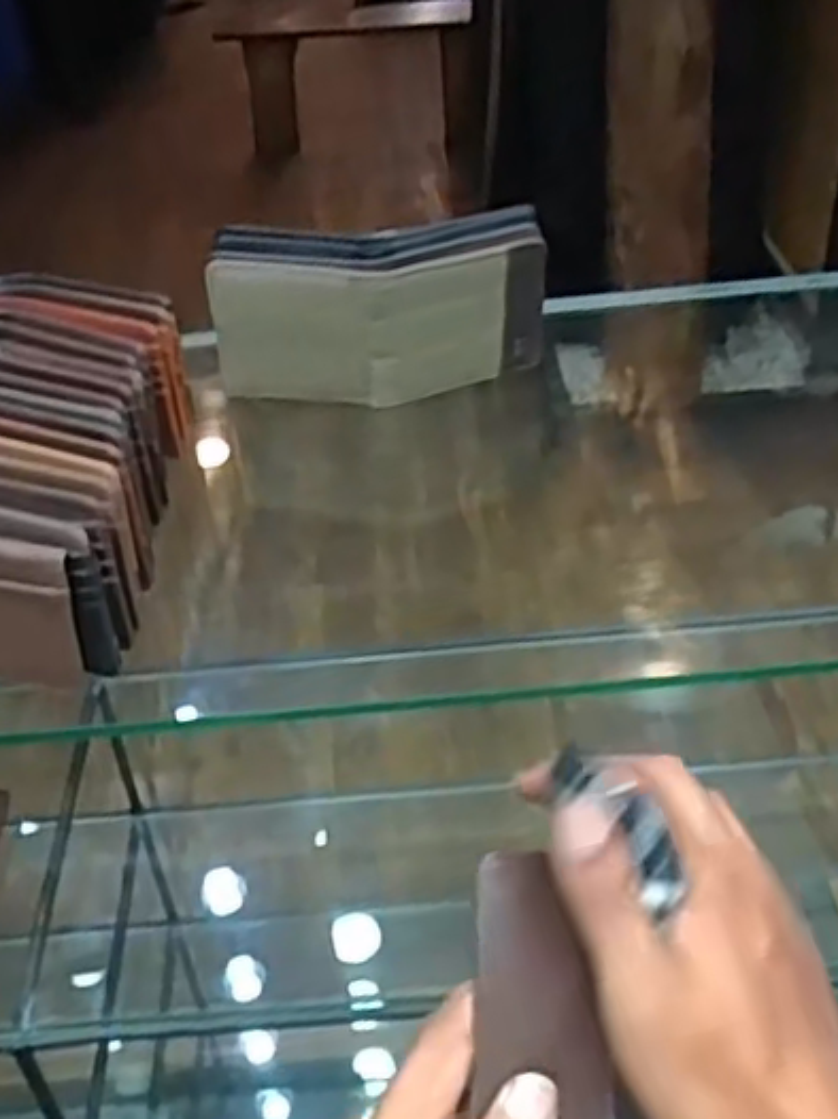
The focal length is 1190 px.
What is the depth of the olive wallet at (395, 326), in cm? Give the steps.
Opposite edges: (215, 338), (541, 321)
Physical size ≈ 20.8 cm
Size in pixels = sqrt((541 - 215)^2 + (338 - 321)^2) = 326 px
Distance = focal length * physical size / size in pixels = 1190 * 20.8 / 326 = 75.9 cm
